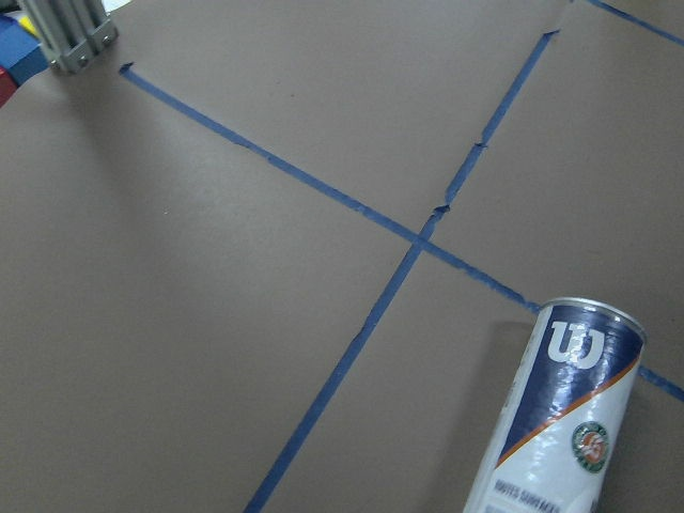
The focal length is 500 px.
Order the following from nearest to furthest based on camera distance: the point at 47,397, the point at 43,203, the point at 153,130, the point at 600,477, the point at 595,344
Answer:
the point at 600,477
the point at 595,344
the point at 47,397
the point at 43,203
the point at 153,130

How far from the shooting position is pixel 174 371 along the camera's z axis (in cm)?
36.8

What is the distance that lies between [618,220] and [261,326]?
1.069 ft

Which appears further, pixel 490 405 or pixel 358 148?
pixel 358 148

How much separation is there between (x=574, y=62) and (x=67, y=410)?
1.833ft

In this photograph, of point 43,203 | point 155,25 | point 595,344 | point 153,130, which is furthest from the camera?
point 155,25

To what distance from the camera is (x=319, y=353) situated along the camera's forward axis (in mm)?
381

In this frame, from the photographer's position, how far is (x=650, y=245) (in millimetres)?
436

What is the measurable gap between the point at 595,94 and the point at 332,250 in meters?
0.317

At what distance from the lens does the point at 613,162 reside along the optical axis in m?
0.467

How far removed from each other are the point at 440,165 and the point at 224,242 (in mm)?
204

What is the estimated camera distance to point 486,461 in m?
0.319

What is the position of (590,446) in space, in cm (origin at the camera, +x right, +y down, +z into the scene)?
(15.1, 11.4, 30.1)

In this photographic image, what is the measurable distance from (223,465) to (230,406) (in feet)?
0.130

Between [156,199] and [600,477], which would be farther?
[156,199]

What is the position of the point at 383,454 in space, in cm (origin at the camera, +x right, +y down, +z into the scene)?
(2.9, 14.0, 35.6)

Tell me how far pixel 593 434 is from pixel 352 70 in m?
0.375

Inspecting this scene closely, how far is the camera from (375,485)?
0.349 metres

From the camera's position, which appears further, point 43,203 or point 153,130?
point 153,130

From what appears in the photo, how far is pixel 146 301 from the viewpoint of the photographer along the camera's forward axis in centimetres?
38.7

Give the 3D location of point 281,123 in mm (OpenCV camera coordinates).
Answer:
(-56, -125, 458)

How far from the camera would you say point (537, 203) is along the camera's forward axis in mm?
444

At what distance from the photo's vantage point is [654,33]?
1.766ft
